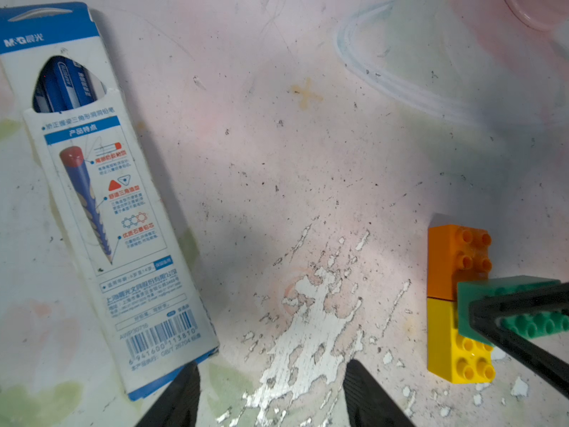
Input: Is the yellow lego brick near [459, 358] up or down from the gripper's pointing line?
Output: You'd move down.
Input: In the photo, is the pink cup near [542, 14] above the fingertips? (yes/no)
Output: Yes.
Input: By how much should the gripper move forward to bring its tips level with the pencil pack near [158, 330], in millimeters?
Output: 25 millimeters more.
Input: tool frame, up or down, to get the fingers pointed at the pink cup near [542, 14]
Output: The gripper should go up.
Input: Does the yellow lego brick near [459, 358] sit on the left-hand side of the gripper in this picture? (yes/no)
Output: no
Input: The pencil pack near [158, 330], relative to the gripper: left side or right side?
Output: Left.
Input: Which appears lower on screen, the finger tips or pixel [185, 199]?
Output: The finger tips are lower in the picture.
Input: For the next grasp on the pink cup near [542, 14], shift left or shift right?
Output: Going by the photo, right.
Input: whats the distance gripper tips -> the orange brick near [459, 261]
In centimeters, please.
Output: Roughly 14.2 centimeters.
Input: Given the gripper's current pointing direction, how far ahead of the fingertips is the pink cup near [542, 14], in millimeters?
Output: About 212 millimeters along the axis.
